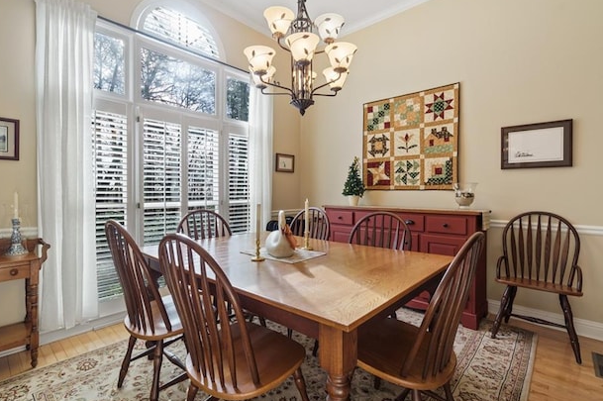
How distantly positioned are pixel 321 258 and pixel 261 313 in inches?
23.9

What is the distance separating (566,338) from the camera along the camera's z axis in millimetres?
2320

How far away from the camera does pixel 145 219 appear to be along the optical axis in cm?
280

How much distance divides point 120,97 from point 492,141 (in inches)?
137

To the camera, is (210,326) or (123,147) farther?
(123,147)

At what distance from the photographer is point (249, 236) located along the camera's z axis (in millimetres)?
2518

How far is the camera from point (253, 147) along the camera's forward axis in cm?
367

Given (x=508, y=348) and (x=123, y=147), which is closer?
(x=508, y=348)

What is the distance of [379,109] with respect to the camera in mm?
3502

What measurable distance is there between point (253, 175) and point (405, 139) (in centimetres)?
185

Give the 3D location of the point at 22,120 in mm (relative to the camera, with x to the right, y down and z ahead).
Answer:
(-2051, -590, 2151)

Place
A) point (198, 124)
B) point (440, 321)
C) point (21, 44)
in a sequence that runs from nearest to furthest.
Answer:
1. point (440, 321)
2. point (21, 44)
3. point (198, 124)

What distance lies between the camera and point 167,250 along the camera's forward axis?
121cm

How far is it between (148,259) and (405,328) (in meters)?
1.53

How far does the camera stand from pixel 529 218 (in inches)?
95.7

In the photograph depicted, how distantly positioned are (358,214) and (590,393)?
2024 millimetres

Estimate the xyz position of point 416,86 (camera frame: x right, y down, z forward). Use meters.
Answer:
(1.27, -1.26, 3.23)

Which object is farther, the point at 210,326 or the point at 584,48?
the point at 584,48

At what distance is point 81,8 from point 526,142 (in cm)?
388

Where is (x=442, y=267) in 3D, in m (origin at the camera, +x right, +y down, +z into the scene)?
(0.75, 0.36, 1.56)

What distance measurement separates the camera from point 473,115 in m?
2.87

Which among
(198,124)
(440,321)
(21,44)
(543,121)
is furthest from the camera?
(198,124)

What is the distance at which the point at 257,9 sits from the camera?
3.38 metres
